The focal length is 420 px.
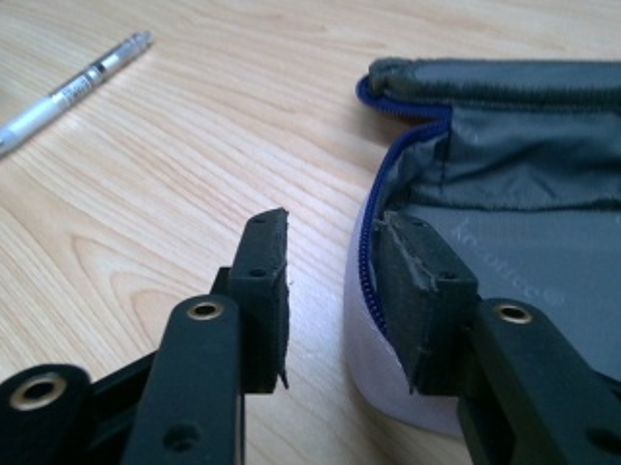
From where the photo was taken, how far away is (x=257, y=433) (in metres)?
0.126

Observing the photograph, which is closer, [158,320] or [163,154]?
[158,320]

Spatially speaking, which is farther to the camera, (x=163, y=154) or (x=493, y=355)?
(x=163, y=154)

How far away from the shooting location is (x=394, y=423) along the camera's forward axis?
12.6 centimetres

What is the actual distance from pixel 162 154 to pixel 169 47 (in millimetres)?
122

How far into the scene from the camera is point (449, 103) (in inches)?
7.50

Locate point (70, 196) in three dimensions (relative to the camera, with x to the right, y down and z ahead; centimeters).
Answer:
(-11.5, -1.7, 19.8)

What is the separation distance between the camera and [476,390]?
0.237 feet

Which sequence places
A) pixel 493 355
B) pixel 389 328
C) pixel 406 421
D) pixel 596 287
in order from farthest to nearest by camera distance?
pixel 596 287 → pixel 406 421 → pixel 389 328 → pixel 493 355

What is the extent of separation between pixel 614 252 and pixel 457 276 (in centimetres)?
12.4

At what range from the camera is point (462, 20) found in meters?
0.304

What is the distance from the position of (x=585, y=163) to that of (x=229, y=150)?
0.534 ft

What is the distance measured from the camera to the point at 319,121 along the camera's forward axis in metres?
0.230

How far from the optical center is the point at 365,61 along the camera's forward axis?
271 mm

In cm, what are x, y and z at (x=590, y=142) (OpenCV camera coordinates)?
(11.9, -3.8, 18.0)

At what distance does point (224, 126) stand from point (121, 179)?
6.1 centimetres

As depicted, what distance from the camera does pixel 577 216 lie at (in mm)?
175

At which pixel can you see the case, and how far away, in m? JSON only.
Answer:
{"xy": [569, 194], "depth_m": 0.180}
